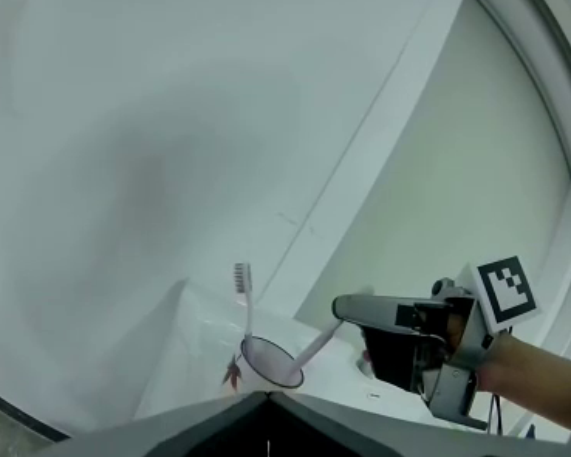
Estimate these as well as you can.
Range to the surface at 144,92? About 39.6 cm.
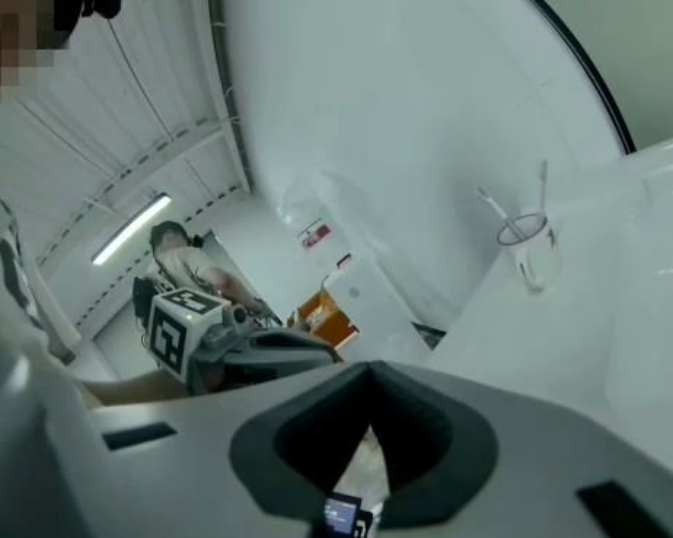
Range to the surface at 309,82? About 79.3 cm.
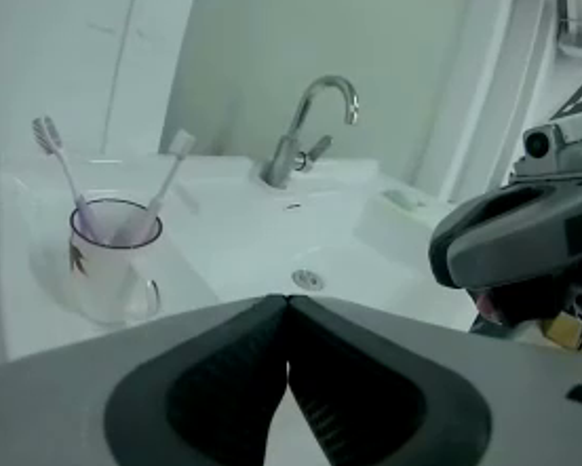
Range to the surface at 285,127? About 88.3 cm.
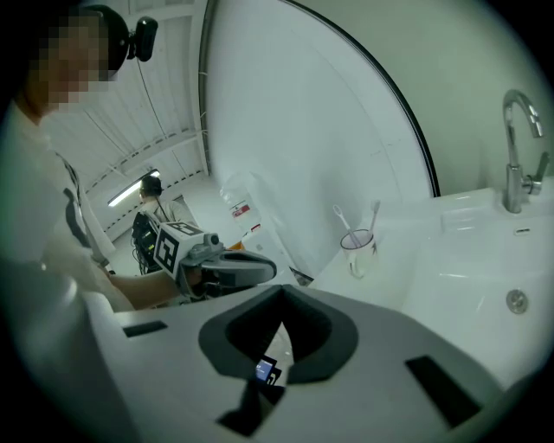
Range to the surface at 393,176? About 33.5 cm.
